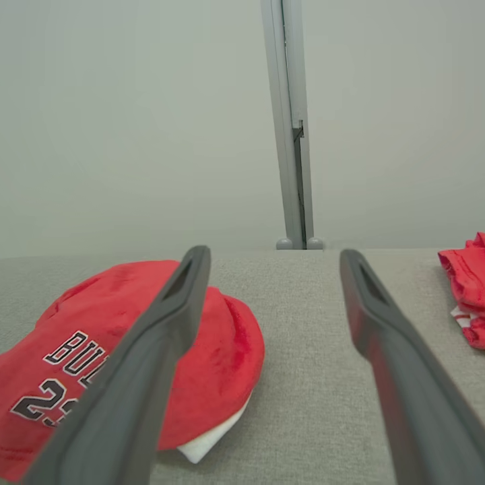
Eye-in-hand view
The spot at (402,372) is 0.15 m above the table.
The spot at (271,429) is 0.00 m above the table.
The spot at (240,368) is 0.04 m above the table.
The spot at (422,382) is 0.15 m above the table.
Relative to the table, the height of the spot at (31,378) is 0.06 m.
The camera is 0.21 m above the table.
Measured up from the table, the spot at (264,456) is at 0.00 m.
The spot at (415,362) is 0.15 m above the table.
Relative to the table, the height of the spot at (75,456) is 0.16 m.
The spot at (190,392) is 0.05 m above the table.
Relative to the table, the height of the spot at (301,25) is 0.29 m.
